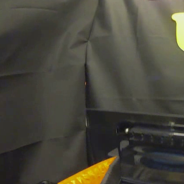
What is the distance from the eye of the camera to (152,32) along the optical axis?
0.715 meters

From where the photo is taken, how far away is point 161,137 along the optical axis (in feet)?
0.702

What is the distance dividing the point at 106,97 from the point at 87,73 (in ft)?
0.621

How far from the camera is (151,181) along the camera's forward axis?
9.72 inches

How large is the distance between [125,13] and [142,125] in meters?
0.825

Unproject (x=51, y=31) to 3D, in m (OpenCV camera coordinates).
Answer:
(-0.256, -0.354, 0.700)

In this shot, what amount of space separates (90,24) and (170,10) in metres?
0.504

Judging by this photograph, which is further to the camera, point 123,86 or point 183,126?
point 123,86

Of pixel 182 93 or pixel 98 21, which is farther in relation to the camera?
pixel 98 21

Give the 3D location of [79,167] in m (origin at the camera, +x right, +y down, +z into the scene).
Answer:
(-0.116, 0.464, 0.717)

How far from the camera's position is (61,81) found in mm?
736

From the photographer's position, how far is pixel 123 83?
764 mm

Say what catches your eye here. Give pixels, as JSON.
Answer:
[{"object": "dark glass lid", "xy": [172, 135]}]

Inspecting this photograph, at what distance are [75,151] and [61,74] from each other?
44.8 cm

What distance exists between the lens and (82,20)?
801 millimetres

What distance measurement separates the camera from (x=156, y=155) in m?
0.230

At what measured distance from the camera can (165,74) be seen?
681 mm

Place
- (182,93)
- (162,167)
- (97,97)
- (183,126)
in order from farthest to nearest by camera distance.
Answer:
1. (97,97)
2. (182,93)
3. (162,167)
4. (183,126)
